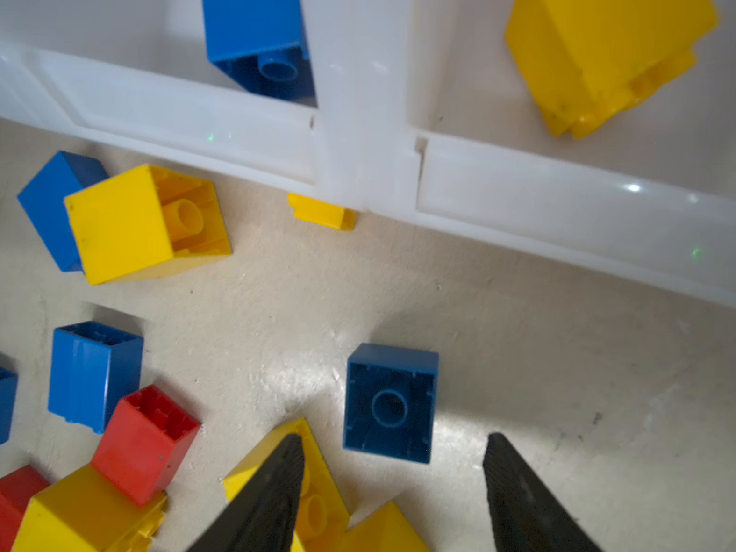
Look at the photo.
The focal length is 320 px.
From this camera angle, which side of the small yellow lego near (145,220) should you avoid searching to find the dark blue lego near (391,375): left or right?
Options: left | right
left
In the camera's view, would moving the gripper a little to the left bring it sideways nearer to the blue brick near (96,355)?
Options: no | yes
yes
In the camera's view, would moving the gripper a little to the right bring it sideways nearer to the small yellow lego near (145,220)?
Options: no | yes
no
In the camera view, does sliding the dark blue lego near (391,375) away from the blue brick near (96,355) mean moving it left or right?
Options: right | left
right
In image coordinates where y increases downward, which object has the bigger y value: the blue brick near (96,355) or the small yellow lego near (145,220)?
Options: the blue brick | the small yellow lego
the blue brick
